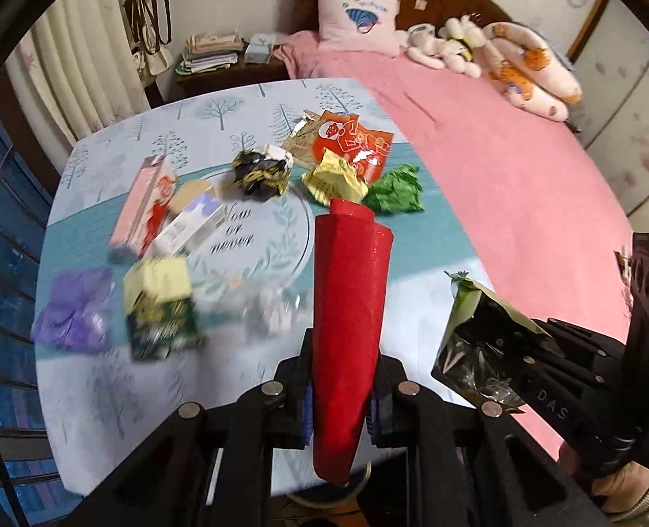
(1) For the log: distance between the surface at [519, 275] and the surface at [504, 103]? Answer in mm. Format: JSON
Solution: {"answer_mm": 1032}
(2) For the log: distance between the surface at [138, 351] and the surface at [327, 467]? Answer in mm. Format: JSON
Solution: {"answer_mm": 225}
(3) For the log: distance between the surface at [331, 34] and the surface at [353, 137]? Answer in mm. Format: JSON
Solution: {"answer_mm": 871}
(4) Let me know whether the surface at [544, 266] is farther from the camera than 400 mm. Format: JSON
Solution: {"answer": true}
